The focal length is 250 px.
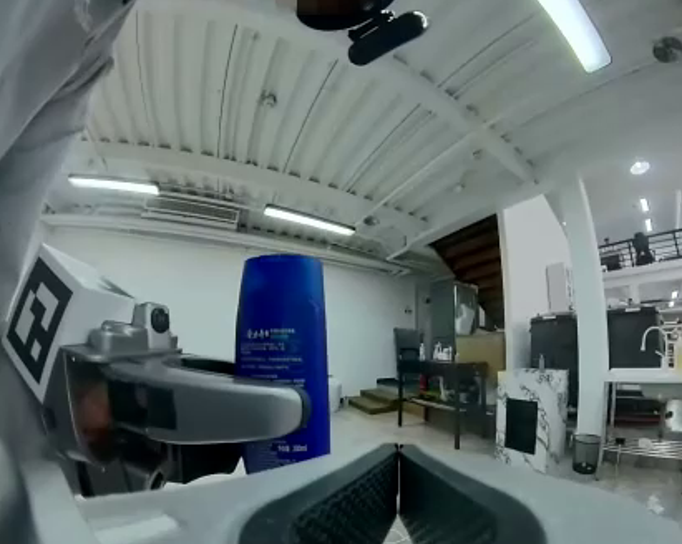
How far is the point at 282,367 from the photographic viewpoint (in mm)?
136

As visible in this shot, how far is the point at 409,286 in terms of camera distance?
5096mm

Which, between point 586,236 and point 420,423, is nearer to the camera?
point 586,236

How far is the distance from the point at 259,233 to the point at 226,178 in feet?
5.604

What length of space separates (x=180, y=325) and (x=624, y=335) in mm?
5181

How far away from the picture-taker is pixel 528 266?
255.4 cm

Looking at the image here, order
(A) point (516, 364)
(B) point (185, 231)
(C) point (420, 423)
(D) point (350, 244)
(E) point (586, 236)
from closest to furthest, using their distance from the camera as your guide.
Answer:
(E) point (586, 236) → (A) point (516, 364) → (C) point (420, 423) → (B) point (185, 231) → (D) point (350, 244)

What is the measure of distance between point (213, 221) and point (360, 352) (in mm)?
3115

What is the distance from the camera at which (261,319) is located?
0.144 metres

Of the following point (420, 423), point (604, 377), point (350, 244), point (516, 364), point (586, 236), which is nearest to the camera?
point (604, 377)

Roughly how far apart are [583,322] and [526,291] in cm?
108.6

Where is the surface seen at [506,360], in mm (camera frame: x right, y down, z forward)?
(1693, 881, 2086)

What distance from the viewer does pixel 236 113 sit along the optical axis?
2096mm

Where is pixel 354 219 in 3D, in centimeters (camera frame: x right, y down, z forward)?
(18.4, -77.7, 378.4)

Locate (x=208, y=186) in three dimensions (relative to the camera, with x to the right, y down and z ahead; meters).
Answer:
(-1.697, -1.107, 3.164)

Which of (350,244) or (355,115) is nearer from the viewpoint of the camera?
(355,115)

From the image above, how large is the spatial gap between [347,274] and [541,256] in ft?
10.622

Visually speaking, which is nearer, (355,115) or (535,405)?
(535,405)

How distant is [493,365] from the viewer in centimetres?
216.0

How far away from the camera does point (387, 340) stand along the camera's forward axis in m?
4.593

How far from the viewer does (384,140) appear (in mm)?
2266

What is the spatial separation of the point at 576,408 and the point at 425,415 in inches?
72.82

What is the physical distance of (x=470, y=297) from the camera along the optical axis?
3160mm
